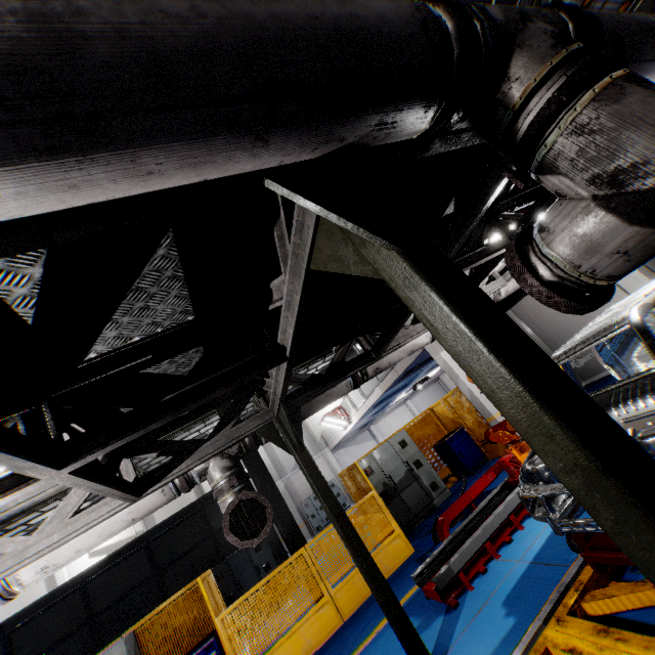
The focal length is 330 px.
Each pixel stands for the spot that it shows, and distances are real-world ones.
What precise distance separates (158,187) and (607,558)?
4330mm

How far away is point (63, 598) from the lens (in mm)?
10578

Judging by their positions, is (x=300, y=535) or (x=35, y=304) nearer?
(x=35, y=304)

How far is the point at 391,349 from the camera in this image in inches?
231

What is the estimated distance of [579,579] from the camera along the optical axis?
3.14 metres

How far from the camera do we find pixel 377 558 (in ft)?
23.5

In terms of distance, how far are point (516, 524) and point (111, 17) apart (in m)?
6.88

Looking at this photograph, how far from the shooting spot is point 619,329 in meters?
3.62

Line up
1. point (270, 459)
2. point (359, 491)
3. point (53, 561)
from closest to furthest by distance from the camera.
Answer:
point (53, 561) < point (359, 491) < point (270, 459)

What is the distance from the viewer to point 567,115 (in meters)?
1.39

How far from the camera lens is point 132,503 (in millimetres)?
4008

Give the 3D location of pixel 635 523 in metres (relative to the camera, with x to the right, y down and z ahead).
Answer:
(0.89, 0.57, 0.95)

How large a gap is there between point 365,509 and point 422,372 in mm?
10418

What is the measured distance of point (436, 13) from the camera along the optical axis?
4.22ft

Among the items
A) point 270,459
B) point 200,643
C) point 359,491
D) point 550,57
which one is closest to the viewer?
point 550,57

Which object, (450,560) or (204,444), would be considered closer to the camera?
(204,444)

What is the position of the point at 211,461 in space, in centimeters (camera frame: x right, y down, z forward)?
(-160, 184, 452)

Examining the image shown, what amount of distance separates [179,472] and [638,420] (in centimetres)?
513

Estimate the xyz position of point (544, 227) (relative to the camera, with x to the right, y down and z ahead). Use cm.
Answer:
(111, -51, 168)

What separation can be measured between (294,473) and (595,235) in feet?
79.0

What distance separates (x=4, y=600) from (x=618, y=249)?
6.15 m

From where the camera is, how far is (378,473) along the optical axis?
9359mm

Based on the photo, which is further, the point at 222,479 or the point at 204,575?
the point at 204,575
